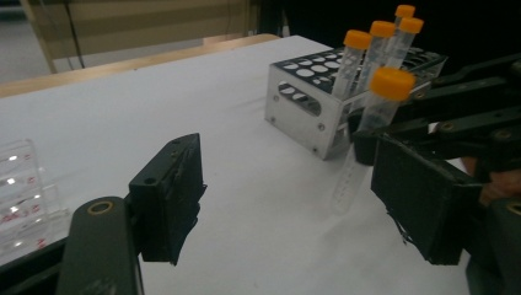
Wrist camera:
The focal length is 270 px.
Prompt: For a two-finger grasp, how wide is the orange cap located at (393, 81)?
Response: 0.020 meters.

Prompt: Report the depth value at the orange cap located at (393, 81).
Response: 0.135 meters.

